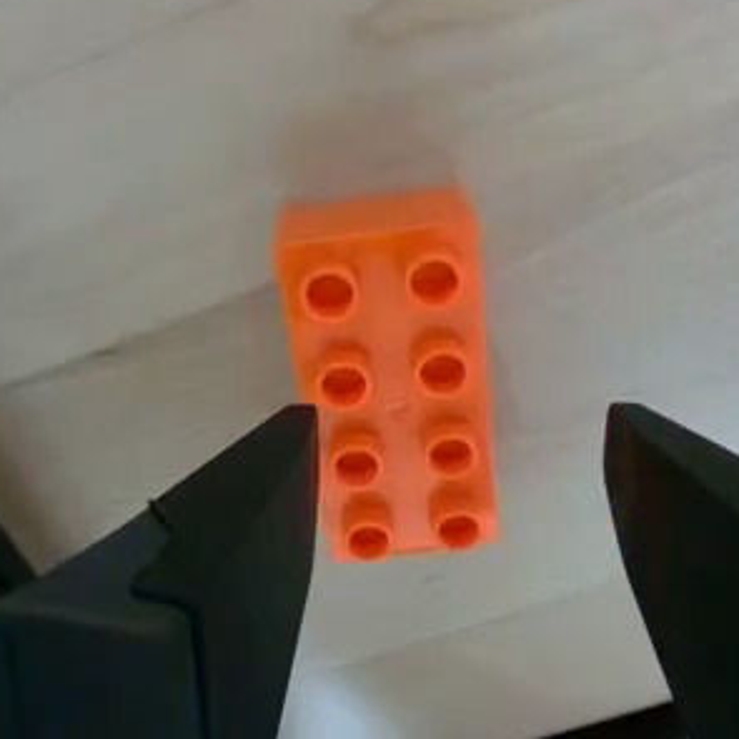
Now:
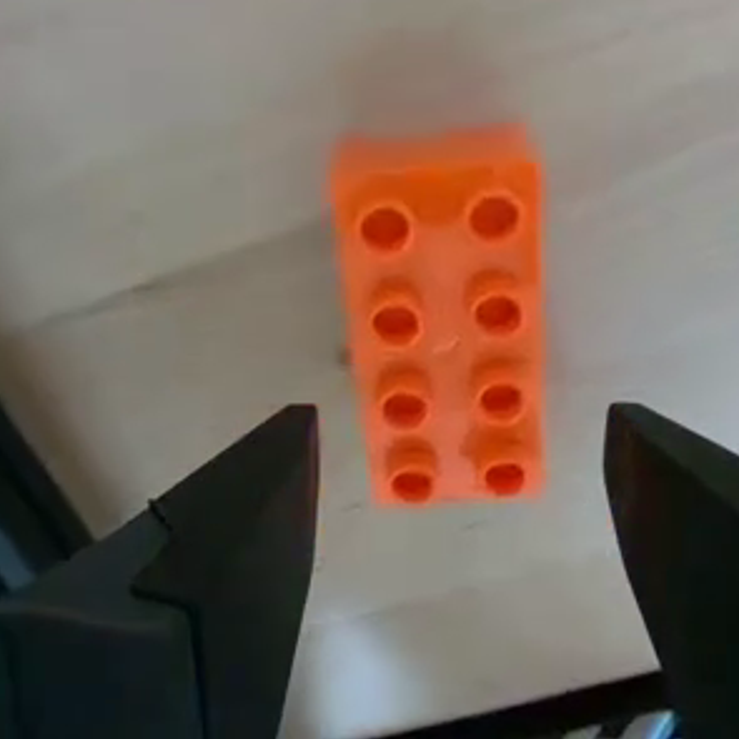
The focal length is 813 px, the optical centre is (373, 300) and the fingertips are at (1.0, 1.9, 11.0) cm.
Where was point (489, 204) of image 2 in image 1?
[430, 266]
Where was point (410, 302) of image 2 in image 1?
[357, 363]
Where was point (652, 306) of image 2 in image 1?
[597, 356]
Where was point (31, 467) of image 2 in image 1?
out of view
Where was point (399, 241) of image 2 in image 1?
[343, 305]
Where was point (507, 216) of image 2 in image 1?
[447, 278]
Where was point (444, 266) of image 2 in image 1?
[388, 327]
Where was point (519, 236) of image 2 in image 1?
[460, 296]
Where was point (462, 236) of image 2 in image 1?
[404, 298]
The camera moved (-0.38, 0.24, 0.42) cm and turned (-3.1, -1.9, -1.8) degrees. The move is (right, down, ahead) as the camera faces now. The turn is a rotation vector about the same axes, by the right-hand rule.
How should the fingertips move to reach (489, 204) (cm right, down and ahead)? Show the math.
Match in image 1: (430, 266)
Lens distortion: small
Without the rotation = (430, 266) rotated by (3.1, 1.9, 1.8) degrees = (459, 224)
Shift in x = 459 - 489 = -30 px
Pixels from centre = 459 - 373 = 86 px
Depth = (focal length · move right - pixels from centre · move ahead) / shift = (813 · (-0.38) - 86 · 0.42) / (-30) = (-308.94 - 36.12) / (-30) = -345.06 / (-30) = 11.5 cm
Right of the camera = (x - centre x) · depth / focal length = (489 - 373) · 11.5 / 813 = 1.6 cm
Down from the camera = (y - centre y) · depth / focal length = (204 - 300) · 11.5 / 813 = -1.4 cm
From the fingertips = (right, down, depth) - fingertips = (1.6, -1.4, 11.5) - (1.0, 1.9, 11.0) = (0.6, -3.3, 0.5) cm
Between the fingers? no
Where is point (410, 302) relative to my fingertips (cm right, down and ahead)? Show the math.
Match in image 1: (357, 363)
Lens distortion: small
Without the rotation = (357, 363) rotated by (3.1, 1.9, 1.8) degrees = (383, 319)
Shift in x = 383 - 410 = -27 px
Pixels from centre = 383 - 373 = 10 px
Depth = (focal length · move right - pixels from centre · move ahead) / shift = (813 · (-0.38) - 10 · 0.42) / (-27) = (-308.94 - 4.2) / (-27) = -313.14 / (-27) = 11.6 cm
Right of the camera = (x - centre x) · depth / focal length = (410 - 373) · 11.6 / 813 = 0.5 cm
Down from the camera = (y - centre y) · depth / focal length = (302 - 300) · 11.6 / 813 = 0.0 cm
From the fingertips = (right, down, depth) - fingertips = (0.5, 0.0, 11.6) - (1.0, 1.9, 11.0) = (-0.5, -1.9, 0.6) cm
Between the fingers? maybe
